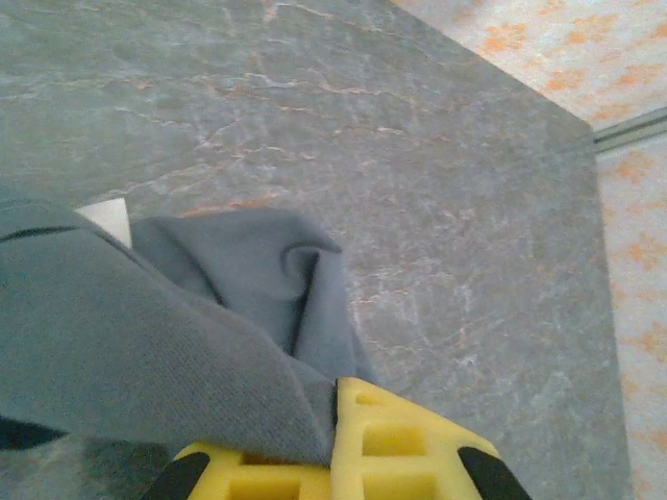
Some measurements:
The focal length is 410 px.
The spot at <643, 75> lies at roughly 55.0 centimeters from the camera.
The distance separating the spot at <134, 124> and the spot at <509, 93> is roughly 47.4 centimeters.
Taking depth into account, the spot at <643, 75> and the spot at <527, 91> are 14.9 centimeters apart.
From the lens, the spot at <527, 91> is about 56.8 centimeters away.
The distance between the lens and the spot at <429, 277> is 40.0 centimeters.
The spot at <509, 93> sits 53.9 centimeters from the camera.
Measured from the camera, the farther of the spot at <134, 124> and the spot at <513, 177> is the spot at <513, 177>.
